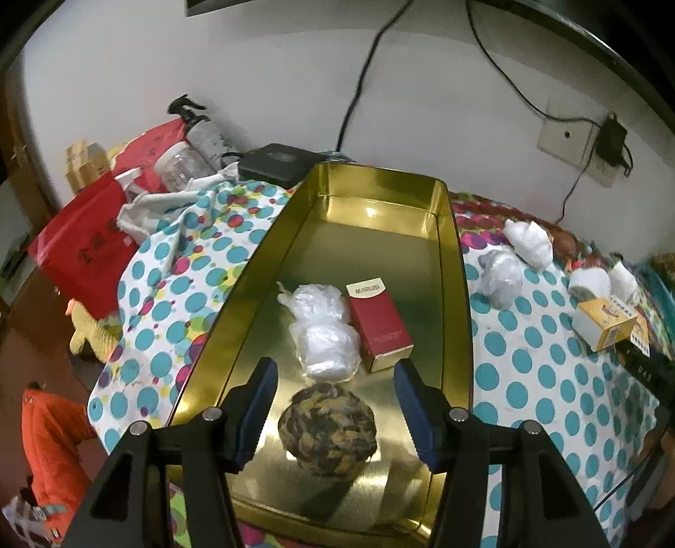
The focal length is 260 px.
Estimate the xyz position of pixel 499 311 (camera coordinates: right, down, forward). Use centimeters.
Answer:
(15.7, 3.4, 21.9)

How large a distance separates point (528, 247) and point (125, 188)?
1.794ft

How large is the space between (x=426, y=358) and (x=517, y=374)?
0.089 metres

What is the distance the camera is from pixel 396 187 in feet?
0.988

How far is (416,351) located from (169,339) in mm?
210

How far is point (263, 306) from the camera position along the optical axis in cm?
21.1

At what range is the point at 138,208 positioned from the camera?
0.285m

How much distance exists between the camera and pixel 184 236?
0.296 m

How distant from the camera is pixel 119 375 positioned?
0.535 ft

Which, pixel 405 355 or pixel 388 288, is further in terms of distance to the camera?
pixel 388 288

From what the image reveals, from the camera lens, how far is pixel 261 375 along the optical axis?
0.094 meters

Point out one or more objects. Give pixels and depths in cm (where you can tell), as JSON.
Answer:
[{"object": "red box", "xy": [379, 324], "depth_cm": 17.0}, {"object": "camouflage sock ball", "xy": [327, 429], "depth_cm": 10.5}, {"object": "red bag", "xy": [86, 249]}, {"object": "gold tin tray", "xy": [449, 262], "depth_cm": 22.1}]

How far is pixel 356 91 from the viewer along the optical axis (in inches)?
12.60

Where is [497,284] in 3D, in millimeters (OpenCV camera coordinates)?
(145, 7, 207)

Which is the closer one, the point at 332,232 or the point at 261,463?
the point at 261,463

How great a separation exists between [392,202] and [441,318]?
6.58 inches

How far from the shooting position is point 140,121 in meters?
0.426

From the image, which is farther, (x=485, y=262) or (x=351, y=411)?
(x=485, y=262)
